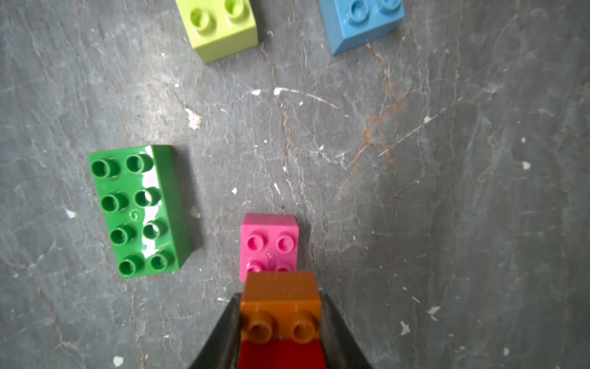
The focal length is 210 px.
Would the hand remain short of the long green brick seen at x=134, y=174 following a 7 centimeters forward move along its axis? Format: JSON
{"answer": false}
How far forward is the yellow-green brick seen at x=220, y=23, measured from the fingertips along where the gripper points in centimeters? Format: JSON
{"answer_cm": 5.3}
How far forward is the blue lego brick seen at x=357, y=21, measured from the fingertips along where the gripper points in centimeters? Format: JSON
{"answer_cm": 5.6}
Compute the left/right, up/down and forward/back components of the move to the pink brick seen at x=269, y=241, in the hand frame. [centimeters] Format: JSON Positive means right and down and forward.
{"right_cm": -0.9, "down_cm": -1.1, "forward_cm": 2.7}
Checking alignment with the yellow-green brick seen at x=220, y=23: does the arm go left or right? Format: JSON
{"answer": "left"}
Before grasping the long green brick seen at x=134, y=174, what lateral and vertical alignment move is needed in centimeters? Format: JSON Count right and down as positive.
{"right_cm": -7.6, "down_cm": -4.6}
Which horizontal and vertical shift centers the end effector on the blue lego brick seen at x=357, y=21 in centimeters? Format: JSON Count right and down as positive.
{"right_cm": 3.3, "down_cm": -10.9}
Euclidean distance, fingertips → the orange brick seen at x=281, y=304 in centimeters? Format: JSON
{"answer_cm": 1.7}
